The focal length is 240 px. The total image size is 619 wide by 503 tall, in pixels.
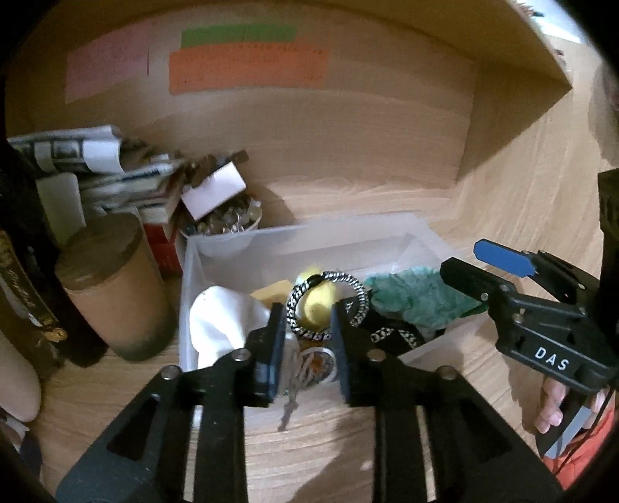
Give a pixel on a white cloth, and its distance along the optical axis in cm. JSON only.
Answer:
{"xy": [221, 317], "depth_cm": 12.0}

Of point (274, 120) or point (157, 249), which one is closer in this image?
point (157, 249)

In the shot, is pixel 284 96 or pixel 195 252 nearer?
pixel 195 252

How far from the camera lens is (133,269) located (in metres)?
0.136

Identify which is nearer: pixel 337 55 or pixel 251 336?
pixel 251 336

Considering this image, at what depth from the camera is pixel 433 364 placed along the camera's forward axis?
190 millimetres

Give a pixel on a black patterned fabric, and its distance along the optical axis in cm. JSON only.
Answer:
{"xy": [391, 333], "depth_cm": 15.6}

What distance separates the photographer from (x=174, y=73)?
0.649 ft

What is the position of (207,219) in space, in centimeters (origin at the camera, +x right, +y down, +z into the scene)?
(-11.8, -3.6, 25.8)

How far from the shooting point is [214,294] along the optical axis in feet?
0.429

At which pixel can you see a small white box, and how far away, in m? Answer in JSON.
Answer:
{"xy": [213, 191], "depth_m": 0.243}

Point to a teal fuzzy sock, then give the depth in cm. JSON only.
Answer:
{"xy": [418, 294], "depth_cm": 17.2}

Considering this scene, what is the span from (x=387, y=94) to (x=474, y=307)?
0.314m

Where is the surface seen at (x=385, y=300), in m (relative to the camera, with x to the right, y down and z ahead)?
(0.057, 0.037, 0.167)

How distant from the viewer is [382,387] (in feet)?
0.205

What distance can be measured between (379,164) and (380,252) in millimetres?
165

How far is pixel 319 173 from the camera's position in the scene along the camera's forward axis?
346 mm

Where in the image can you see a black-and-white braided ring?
(329, 306)

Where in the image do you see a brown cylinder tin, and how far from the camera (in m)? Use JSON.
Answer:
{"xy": [112, 286], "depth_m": 0.120}

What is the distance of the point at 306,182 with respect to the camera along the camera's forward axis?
34.9cm

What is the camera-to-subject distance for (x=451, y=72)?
27.5 cm

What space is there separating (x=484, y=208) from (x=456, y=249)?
0.396 feet

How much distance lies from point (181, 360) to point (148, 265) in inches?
3.63
